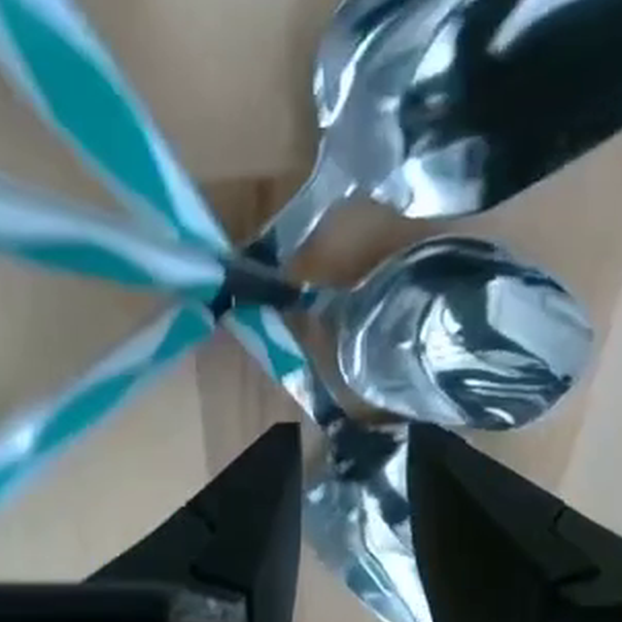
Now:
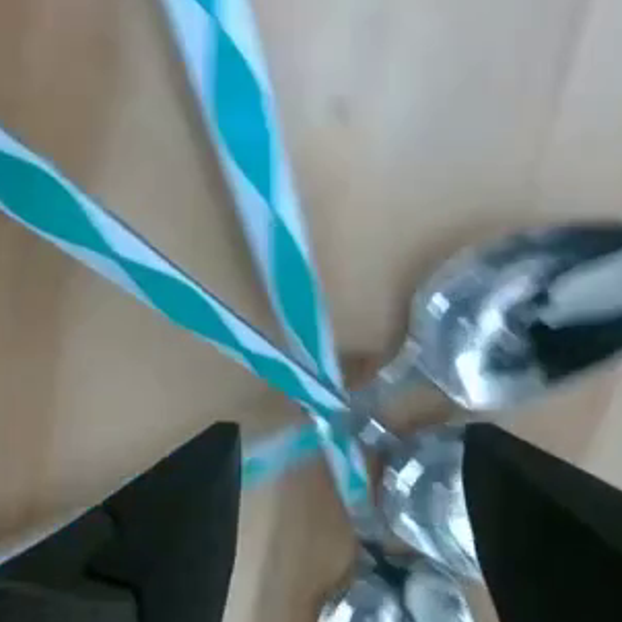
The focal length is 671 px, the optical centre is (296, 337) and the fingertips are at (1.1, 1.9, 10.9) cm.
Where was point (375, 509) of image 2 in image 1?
[328, 384]
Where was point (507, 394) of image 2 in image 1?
[480, 200]
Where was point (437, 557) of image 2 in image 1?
[425, 423]
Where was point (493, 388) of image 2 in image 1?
[453, 188]
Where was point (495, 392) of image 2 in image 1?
[458, 193]
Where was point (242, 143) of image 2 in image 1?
out of view
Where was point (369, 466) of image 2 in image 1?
[306, 338]
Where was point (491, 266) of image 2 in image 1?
[408, 10]
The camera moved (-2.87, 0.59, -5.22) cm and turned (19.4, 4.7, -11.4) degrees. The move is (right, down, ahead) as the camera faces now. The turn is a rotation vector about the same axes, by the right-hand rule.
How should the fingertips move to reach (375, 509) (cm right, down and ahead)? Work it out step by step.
Match in image 1: (328, 384)
Lens distortion: small
With the camera's turn undone = (328, 384) rotated by (-19.4, -4.7, 11.4) degrees = (238, 626)
Disparity in x = 238 − 375 = -137 px
Pixels from centre = 238 − 296 = -58 px
Depth = (focal length × move right − pixels from centre × move ahead) ÷ disparity = (671 × (-2.87) − (-58) × (-5.22)) ÷ (-137) = (-1925.77 − 302.76) ÷ (-137) = -2228.53 ÷ (-137) = 16.3 cm
Right of the camera = (x − centre x) × depth ÷ focal length = (375 − 296) × 16.3 ÷ 671 = 1.9 cm
Down from the camera = (y − centre y) × depth ÷ focal length = (509 − 337) × 16.3 ÷ 671 = 4.2 cm
From the fingertips = (right, down, depth) − fingertips = (1.9, 4.2, 16.3) − (1.1, 1.9, 10.9) = (0.8, 2.3, 5.4) cm
Would the fingertips close on that exact spot? no
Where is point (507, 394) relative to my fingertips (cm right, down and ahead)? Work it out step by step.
Match in image 1: (480, 200)
Lens distortion: small
With the camera's turn undone = (480, 200) rotated by (-19.4, -4.7, 11.4) degrees = (422, 462)
Disparity in x = 422 − 507 = -85 px
Pixels from centre = 422 − 296 = 126 px
Depth = (focal length × move right − pixels from centre × move ahead) ÷ disparity = (671 × (-2.87) − 126 × (-5.22)) ÷ (-85) = (-1925.77 − (-657.72)) ÷ (-85) = -1268.05 ÷ (-85) = 14.9 cm
Right of the camera = (x − centre x) × depth ÷ focal length = (507 − 296) × 14.9 ÷ 671 = 4.7 cm
Down from the camera = (y − centre y) × depth ÷ focal length = (394 − 337) × 14.9 ÷ 671 = 1.3 cm
From the fingertips = (right, down, depth) − fingertips = (4.7, 1.3, 14.9) − (1.1, 1.9, 10.9) = (3.6, -0.6, 4.0) cm
Would the fingertips close on that exact spot? no
